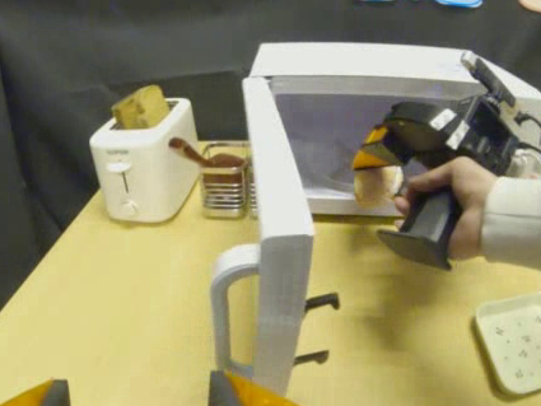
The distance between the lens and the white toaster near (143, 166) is 24.4 inches.
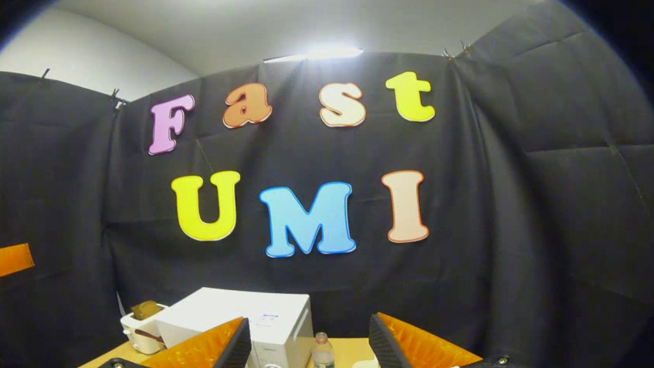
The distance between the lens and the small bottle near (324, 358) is 18.6 inches.
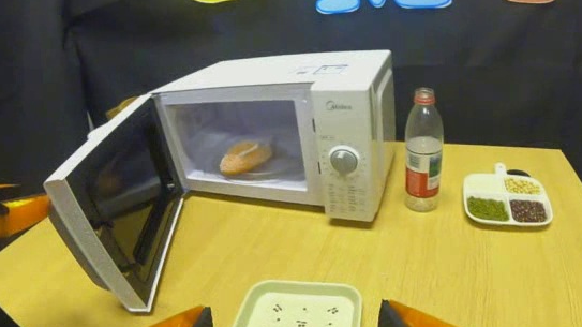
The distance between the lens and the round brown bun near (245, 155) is 26.6 inches.
